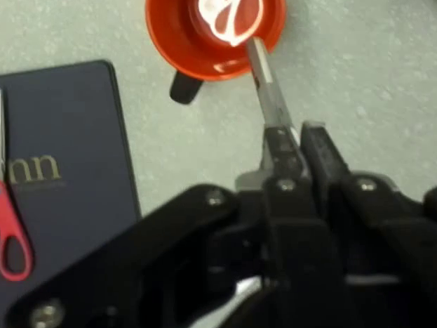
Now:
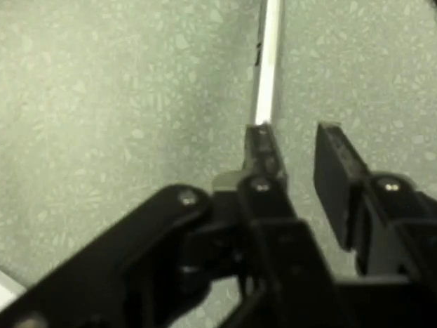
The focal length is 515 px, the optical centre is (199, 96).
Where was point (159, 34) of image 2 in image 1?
[347, 105]
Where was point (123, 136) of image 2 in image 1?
hidden
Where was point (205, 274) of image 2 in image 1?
on the gripper
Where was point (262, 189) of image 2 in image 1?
on the gripper
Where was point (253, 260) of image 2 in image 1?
on the gripper
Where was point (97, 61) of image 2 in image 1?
hidden
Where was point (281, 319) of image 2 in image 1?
on the gripper
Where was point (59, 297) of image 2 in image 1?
on the gripper
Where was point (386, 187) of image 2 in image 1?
on the gripper
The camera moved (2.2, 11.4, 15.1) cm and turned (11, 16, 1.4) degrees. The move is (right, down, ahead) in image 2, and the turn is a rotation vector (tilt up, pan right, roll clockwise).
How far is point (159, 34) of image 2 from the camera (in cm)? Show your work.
In image 1: (347, 105)
Lens distortion: small
Corrected for the turn = (347, 105) rotated by (-11, -16, -1.4) degrees = (202, 202)
Shift in y = 202 - 34 = 168 px
Pixels from centre = 202 - 96 = 106 px
Depth = (focal length · move down - pixels from centre · move ahead) / shift = (515 · 11.4 - 106 · 15.1) / 168 = (5871 - 1600.6) / 168 = 4270.4 / 168 = 25.4 cm
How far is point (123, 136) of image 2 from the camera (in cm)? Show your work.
In image 1: hidden, so can't triangulate
Depth by eye ≈ 25.1 cm
